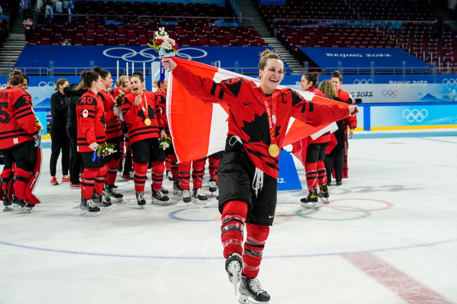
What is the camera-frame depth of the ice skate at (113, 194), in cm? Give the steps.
Edges: (105, 186), (122, 201)
Actual size parallel to the image plane ≈ 29.8 cm
Apparent size = √((122 − 105)² + (201 − 186)²) = 23 px
Focal length ≈ 480 px
Distance from the camera = focal length × actual size / apparent size = 480 × 29.8 / 23 = 621.9 cm
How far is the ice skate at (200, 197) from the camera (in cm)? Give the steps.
Edges: (199, 188), (199, 204)
Actual size parallel to the image plane ≈ 19.4 cm
Apparent size = 204 − 188 = 16 px
Distance from the camera = focal length × actual size / apparent size = 480 × 19.4 / 16 = 582.0 cm
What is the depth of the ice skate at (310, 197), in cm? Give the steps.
Edges: (315, 187), (315, 207)
Actual size parallel to the image plane ≈ 23.1 cm
Apparent size = 207 − 187 = 20 px
Distance from the camera = focal length × actual size / apparent size = 480 × 23.1 / 20 = 554.4 cm
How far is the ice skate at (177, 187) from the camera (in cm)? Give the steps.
Edges: (177, 180), (177, 194)
Actual size parallel to the image plane ≈ 20.2 cm
Apparent size = 194 − 180 = 14 px
Distance from the camera = focal length × actual size / apparent size = 480 × 20.2 / 14 = 692.6 cm
